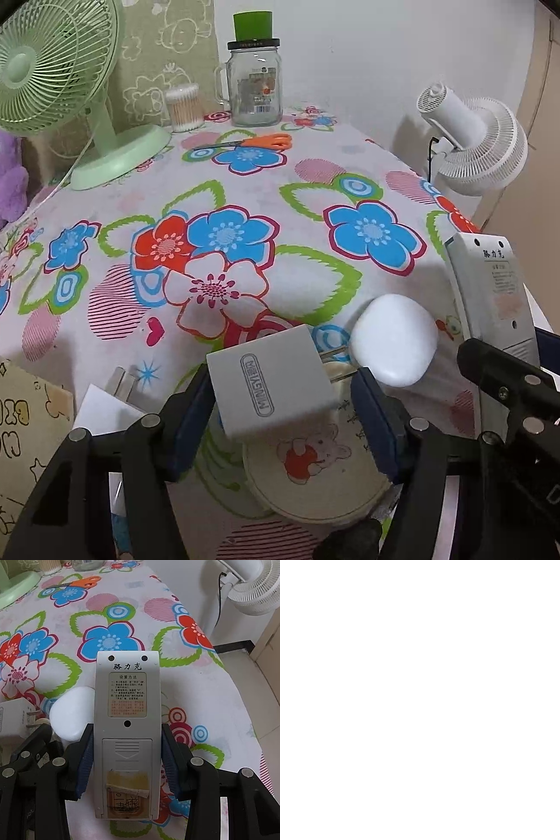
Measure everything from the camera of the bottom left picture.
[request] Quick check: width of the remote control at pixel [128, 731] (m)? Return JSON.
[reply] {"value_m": 0.043}
